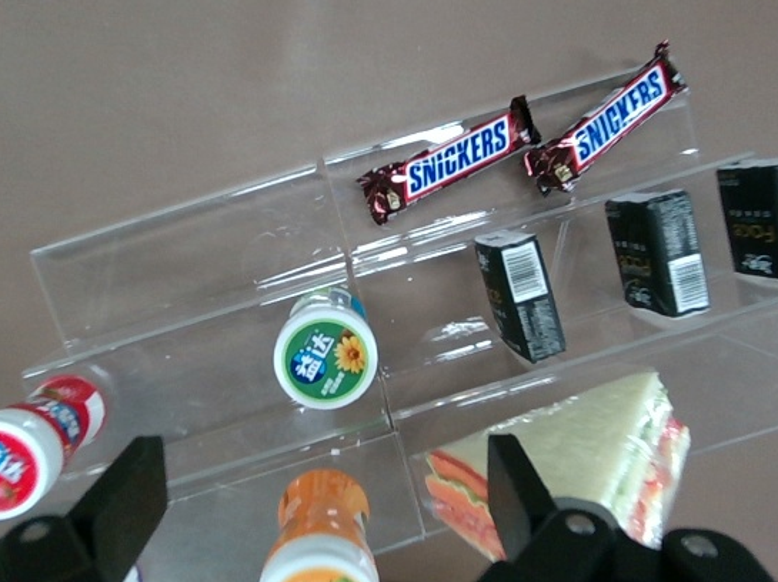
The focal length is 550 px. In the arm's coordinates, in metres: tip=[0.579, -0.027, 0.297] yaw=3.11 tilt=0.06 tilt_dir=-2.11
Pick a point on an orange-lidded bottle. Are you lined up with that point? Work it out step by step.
Orange-lidded bottle: at (321, 545)
Where the gripper would land: (341, 333)
Offset right in the image ≈ -0.009 m
Offset up in the image ≈ -0.085 m
Image right, in the arm's axes = (cos(yaw), sin(yaw)) = (cos(3.11), sin(3.11)) = (-1.000, 0.032)
Image up, in the arm's axes = (-sin(yaw), cos(yaw)) = (-0.032, -1.000)
Move = offset right × image right + offset up × image up = -0.009 × (-1.000, 0.032) + (-0.085) × (-0.032, -1.000) = (0.012, 0.085) m
Goal = tip + move = (0.579, -0.027) + (0.012, 0.085) = (0.591, 0.058) m
Distance to move = √(0.012² + 0.085²) = 0.086 m
Lined up (within 0.02 m)? 0.086 ≥ 0.02, so no
